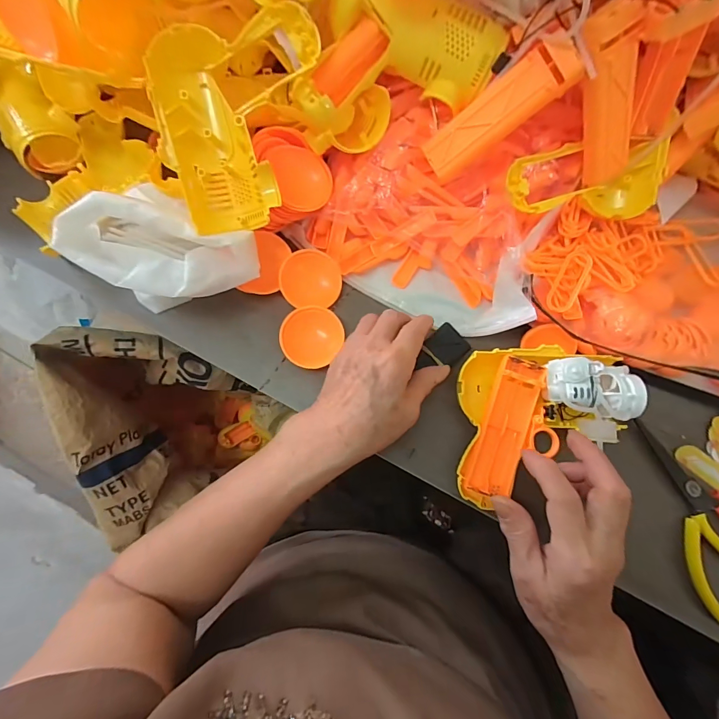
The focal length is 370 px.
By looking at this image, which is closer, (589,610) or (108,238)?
(589,610)

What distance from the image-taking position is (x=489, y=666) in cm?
28.4

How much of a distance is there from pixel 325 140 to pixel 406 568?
0.374m

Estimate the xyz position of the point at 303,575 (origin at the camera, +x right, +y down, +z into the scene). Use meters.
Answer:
(-0.049, 0.189, 0.325)

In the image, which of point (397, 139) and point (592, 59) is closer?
point (592, 59)

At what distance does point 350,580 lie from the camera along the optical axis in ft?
1.037

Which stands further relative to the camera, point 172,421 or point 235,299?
point 172,421

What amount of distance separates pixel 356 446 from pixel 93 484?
0.462 metres

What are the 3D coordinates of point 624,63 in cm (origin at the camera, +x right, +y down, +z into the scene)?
(17.5, -19.5, 24.5)

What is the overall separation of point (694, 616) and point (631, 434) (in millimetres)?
139

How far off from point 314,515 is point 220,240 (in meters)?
0.296

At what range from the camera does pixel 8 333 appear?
1.079m

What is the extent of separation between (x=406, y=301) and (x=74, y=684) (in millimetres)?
320

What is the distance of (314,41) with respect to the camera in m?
0.261

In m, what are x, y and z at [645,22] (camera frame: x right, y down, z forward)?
(0.179, -0.211, 0.232)

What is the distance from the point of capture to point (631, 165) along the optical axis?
305 mm

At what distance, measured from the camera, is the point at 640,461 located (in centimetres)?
31.5

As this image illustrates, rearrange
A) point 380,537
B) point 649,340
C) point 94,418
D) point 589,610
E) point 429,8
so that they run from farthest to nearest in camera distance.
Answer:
point 94,418 → point 380,537 → point 649,340 → point 429,8 → point 589,610

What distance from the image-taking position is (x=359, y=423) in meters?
0.245

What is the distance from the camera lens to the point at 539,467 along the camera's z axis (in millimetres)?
250

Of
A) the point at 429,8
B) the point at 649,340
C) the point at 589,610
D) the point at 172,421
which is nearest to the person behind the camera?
the point at 589,610

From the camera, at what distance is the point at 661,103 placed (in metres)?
0.283

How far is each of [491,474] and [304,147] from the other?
1.018ft
